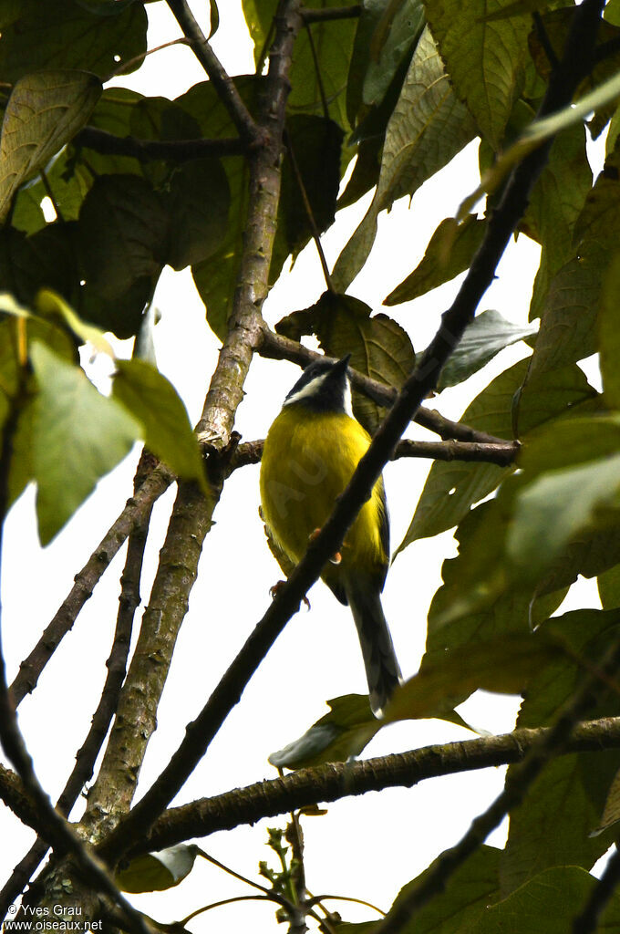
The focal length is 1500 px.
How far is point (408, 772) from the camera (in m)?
0.388
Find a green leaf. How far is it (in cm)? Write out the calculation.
Pixel: (411, 148)
Edges: (344, 289), (439, 54)
Size in the image = sqrt((439 - 344)^2 + (289 - 54)^2) = 253 px
True size ≈ 7.7 cm
Depth = focal length * true size / size in the image = 1500 * 7.7 / 253 = 45.7 cm
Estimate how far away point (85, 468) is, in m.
0.254
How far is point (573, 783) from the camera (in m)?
0.444
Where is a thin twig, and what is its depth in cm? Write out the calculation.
Pixel: (371, 389)
Edges: (263, 338), (501, 442)
Size in the image = sqrt((501 - 263)^2 + (442 - 338)^2) = 260 px
True size ≈ 8.5 cm
Depth = focal length * true size / size in the image = 1500 * 8.5 / 260 = 49.0 cm
